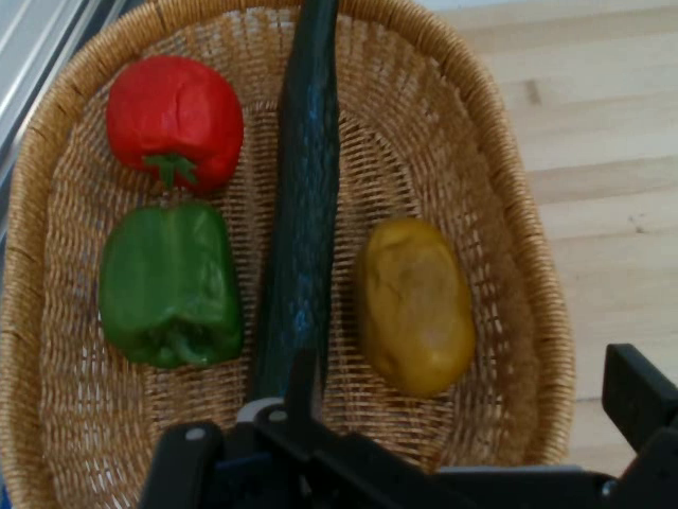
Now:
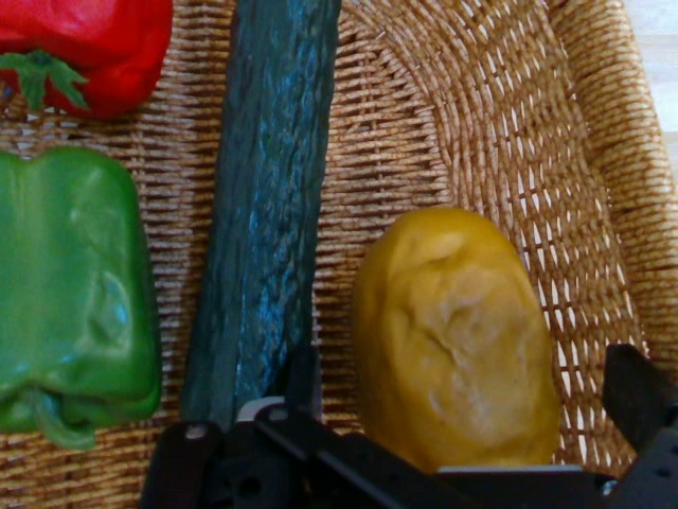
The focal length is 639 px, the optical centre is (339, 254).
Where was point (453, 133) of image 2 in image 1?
[423, 179]
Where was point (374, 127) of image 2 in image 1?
[372, 180]
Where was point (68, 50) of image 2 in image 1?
[187, 150]
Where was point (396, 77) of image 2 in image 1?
[385, 149]
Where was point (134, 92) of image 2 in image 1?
[222, 173]
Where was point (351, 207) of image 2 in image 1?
[358, 230]
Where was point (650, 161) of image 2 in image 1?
[514, 178]
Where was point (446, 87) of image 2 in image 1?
[417, 152]
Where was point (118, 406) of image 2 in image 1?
[219, 339]
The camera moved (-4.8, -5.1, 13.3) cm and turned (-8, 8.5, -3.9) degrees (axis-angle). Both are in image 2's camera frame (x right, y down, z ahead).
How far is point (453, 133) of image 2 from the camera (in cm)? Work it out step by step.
Match in image 1: (423, 179)
Lens distortion: small
Without the rotation = (423, 179) rotated by (8, -8.5, 3.9) degrees = (337, 90)
Shift in x = 337 - 453 = -116 px
Pixels from centre = 337 - 339 = -2 px
Depth = (focal length * move right - pixels from centre * move ahead) / shift = (639 * (-4.8) - (-2) * 13.3) / (-116) = (-3067.2 - (-26.6)) / (-116) = -3040.6 / (-116) = 26.2 cm
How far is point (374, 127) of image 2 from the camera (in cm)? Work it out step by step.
Match in image 1: (372, 180)
Lens distortion: small
Without the rotation = (372, 180) rotated by (8, -8.5, 3.9) degrees = (285, 86)
Shift in x = 285 - 374 = -89 px
Pixels from centre = 285 - 339 = -54 px
Depth = (focal length * move right - pixels from centre * move ahead) / shift = (639 * (-4.8) - (-54) * 13.3) / (-89) = (-3067.2 - (-718.2)) / (-89) = -2349 / (-89) = 26.4 cm
